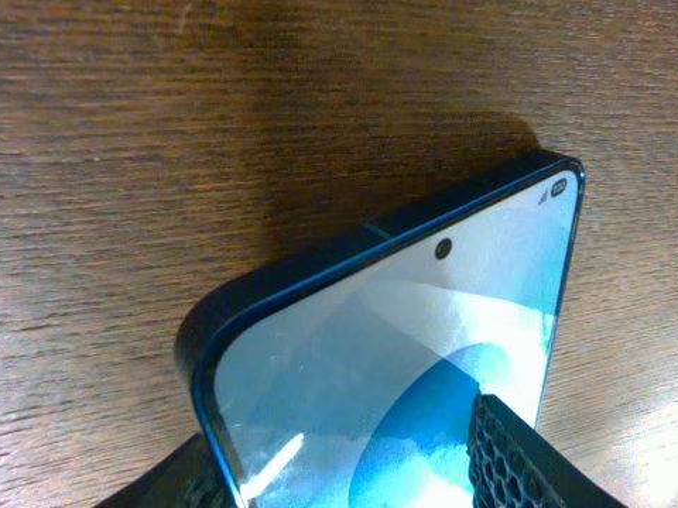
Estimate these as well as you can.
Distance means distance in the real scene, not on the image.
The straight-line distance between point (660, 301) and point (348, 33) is 4in.
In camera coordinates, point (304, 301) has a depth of 3in.
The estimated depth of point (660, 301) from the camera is 5in.
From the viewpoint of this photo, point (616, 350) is 5in away.
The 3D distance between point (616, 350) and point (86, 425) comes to 5in.
